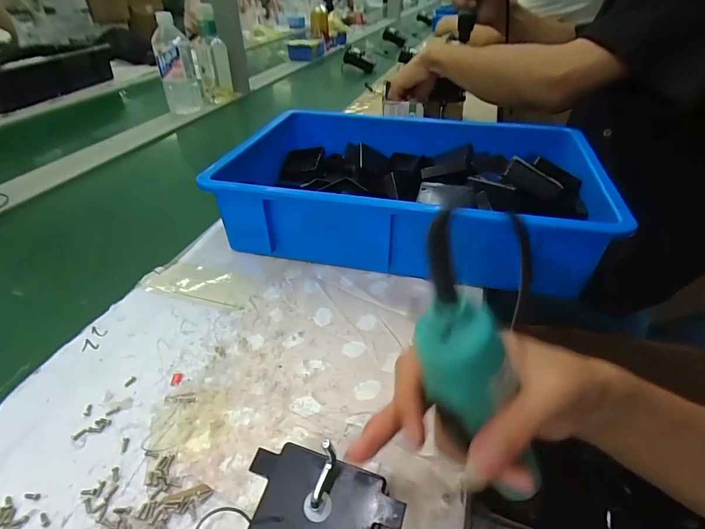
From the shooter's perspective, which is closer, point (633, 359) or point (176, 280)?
point (176, 280)

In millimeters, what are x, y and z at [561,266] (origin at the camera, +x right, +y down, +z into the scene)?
(190, 2, 362)

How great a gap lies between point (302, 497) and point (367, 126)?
49.7cm

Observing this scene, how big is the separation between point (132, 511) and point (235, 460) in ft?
0.210

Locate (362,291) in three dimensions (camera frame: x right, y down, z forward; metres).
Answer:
(0.010, 0.027, 0.407)

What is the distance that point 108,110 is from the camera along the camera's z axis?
47.73 inches

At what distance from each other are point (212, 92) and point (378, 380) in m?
0.950

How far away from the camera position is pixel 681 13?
1.449ft

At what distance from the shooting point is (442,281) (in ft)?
0.546

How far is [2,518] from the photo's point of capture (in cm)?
24.1

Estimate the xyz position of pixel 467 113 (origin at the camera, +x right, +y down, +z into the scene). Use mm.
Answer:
(235, -309, 817)

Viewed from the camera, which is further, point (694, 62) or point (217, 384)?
point (694, 62)

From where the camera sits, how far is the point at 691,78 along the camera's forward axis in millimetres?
451

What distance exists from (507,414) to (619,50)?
499mm

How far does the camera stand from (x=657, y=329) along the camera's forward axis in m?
1.435

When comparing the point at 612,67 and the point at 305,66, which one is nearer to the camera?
the point at 612,67

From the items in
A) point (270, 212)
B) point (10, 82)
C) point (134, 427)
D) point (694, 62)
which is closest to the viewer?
point (134, 427)

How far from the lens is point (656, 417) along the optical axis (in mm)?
246

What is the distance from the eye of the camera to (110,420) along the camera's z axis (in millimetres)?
294

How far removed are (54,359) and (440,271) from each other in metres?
0.343

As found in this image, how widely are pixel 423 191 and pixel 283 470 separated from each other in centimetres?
29.8

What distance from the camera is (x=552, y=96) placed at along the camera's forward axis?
1.734ft

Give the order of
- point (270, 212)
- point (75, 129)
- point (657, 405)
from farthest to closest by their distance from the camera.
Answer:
point (75, 129) → point (270, 212) → point (657, 405)
